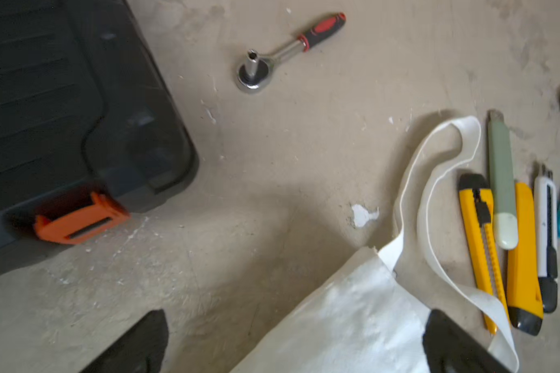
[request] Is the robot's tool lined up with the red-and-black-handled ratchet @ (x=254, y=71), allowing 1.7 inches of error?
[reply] No.
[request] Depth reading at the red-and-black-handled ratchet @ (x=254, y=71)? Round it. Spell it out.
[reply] Ten inches.
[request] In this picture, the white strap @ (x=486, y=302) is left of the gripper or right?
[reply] Right.
